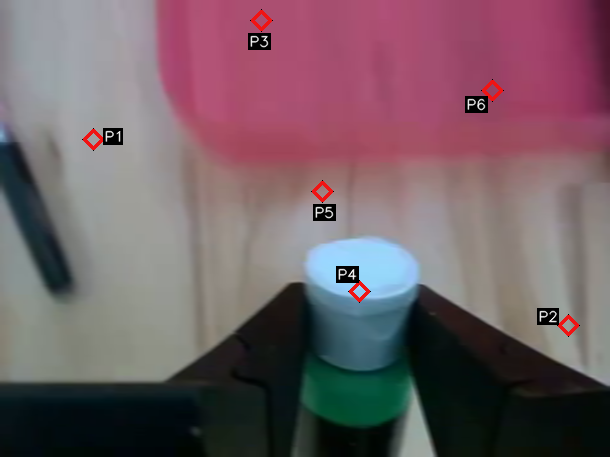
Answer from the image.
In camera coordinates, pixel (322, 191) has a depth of 202 millimetres.
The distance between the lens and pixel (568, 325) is 220 millimetres.
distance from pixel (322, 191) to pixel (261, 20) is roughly 90 millimetres
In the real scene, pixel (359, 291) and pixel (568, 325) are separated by 194 millimetres, point to point.
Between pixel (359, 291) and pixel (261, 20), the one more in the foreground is pixel (359, 291).
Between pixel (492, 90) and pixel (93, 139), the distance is 207 millimetres.
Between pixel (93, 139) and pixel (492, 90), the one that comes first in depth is pixel (93, 139).
